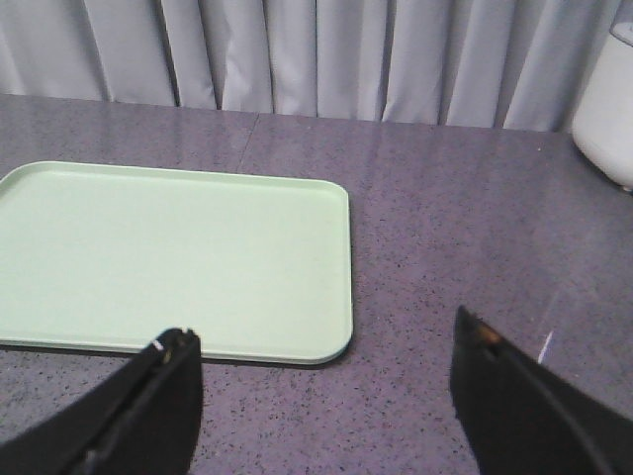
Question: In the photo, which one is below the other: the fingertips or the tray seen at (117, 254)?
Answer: the fingertips

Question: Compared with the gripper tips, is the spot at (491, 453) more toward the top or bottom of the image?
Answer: bottom

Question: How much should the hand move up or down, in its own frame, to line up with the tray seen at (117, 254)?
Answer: down: 11.1 centimetres

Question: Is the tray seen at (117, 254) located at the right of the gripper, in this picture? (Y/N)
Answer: N

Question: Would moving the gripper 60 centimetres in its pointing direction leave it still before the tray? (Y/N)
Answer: N

